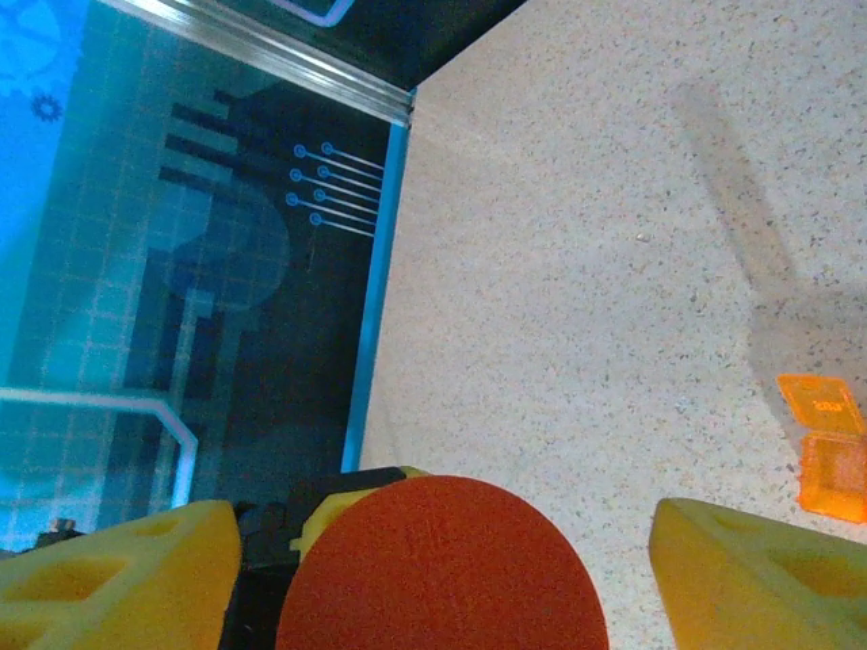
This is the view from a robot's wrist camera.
Query: If you had to point to where the containers at pixel [827, 459] isn't, would you point right or left of centre?
Result: Left.
Query: Does the containers at pixel [827, 459] appear somewhere other than left of the photo's centre?
Result: Yes.
